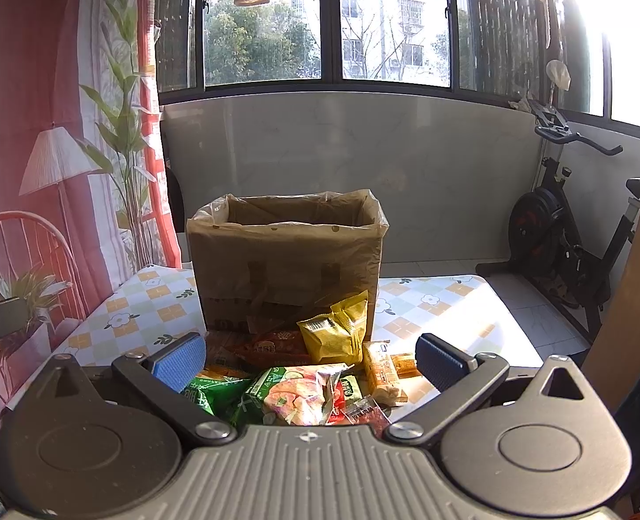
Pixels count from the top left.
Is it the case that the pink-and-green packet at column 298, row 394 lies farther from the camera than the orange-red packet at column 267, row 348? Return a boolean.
False
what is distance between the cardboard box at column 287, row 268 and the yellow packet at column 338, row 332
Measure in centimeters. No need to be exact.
13 centimeters
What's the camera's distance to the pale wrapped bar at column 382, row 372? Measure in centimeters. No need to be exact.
46 centimeters
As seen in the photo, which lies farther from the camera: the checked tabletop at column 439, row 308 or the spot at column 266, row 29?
The spot at column 266, row 29
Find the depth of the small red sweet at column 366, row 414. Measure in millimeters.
410 millimeters
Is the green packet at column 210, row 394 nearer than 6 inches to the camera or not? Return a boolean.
False
